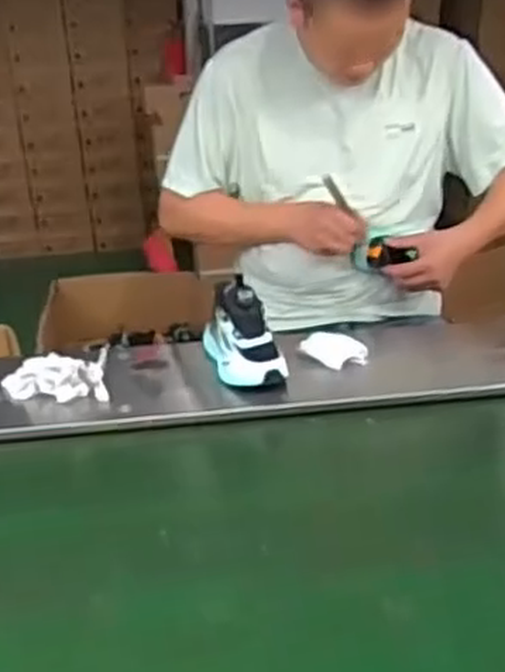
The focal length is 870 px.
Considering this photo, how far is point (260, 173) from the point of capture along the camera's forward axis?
1623mm

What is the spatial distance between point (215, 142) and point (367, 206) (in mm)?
301

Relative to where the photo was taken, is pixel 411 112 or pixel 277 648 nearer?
pixel 277 648

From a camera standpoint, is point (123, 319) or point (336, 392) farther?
point (123, 319)

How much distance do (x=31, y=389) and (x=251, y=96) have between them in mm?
709

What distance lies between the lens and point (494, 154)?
166.8cm

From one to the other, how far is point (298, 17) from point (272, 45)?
0.481 feet

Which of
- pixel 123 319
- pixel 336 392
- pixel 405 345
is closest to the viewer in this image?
pixel 336 392

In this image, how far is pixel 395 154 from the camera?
162.7 cm

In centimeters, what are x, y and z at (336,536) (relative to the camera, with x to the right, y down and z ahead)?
(9.5, 22.5, 95.1)

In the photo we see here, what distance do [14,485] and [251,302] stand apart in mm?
427

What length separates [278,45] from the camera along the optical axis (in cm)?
159.4

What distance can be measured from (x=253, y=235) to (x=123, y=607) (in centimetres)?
92.3

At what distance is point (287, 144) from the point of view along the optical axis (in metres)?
1.615

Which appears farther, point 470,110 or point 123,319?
point 123,319

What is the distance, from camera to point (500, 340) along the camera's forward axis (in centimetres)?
147.1

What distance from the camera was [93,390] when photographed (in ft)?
3.907

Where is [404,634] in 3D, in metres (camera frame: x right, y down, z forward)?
(0.140, 0.275, 0.768)

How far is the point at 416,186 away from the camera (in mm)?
1652

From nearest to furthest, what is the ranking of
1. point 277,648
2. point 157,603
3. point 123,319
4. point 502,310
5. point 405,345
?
1. point 277,648
2. point 157,603
3. point 502,310
4. point 405,345
5. point 123,319

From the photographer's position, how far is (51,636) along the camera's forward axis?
2.640 feet

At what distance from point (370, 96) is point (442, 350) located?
18.82 inches

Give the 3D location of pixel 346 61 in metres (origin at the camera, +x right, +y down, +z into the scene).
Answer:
(0.153, -0.439, 1.458)
